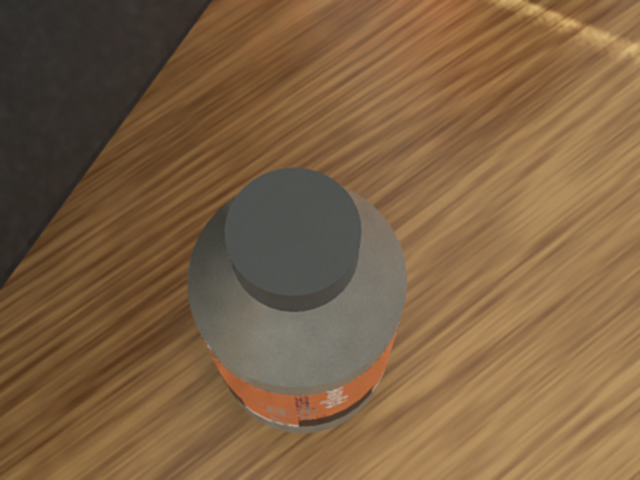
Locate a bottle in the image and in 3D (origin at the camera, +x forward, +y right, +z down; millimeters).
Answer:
[298, 298], at (198, -5, 13)

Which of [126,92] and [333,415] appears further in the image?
[126,92]

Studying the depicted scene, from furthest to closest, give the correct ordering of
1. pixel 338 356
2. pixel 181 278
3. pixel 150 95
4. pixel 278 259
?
pixel 150 95 > pixel 181 278 > pixel 338 356 > pixel 278 259

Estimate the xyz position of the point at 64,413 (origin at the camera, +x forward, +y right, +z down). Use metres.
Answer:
(0.301, -0.084, 0.057)

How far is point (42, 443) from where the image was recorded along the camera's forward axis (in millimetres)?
298

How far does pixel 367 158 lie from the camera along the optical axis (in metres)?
0.33

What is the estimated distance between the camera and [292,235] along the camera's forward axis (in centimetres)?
20.1

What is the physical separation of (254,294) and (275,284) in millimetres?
10

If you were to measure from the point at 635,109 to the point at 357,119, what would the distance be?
0.10m

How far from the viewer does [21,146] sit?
261 millimetres

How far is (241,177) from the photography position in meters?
0.33

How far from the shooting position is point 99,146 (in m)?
0.33

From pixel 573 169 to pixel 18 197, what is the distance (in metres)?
0.19

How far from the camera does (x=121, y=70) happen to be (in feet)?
0.99

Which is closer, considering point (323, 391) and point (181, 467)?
point (323, 391)

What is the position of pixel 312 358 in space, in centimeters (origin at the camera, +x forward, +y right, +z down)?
(21.9, -0.2, 2.8)

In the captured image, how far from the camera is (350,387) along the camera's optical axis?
24.3cm

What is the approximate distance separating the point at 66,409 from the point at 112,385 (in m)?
0.02
